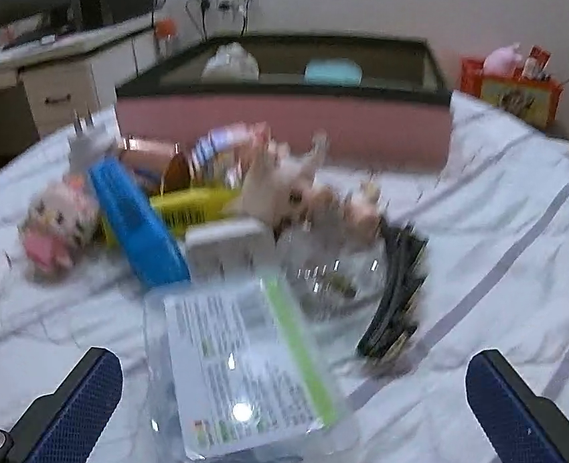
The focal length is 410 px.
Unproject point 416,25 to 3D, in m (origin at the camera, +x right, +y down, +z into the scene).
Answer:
(0.448, -0.709, 1.242)

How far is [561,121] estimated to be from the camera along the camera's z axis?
1.29 metres

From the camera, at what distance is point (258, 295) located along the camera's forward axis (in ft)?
0.50

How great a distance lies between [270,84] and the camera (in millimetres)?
291

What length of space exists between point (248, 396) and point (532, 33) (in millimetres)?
1546

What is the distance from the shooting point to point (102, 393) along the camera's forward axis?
0.309 feet

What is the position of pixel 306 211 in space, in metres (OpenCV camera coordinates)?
(0.011, -0.010, 0.208)

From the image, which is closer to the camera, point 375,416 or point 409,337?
point 375,416

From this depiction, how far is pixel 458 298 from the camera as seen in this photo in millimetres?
182

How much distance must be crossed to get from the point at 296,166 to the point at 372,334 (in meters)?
0.09

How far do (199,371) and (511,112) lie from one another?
1.33 meters

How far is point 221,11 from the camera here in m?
1.33

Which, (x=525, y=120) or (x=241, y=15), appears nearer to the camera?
(x=525, y=120)

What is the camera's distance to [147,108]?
0.32m

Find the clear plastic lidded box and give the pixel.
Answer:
(249, 390)

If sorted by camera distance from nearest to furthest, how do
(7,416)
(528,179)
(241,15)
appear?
(7,416)
(528,179)
(241,15)

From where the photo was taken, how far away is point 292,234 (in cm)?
20.7
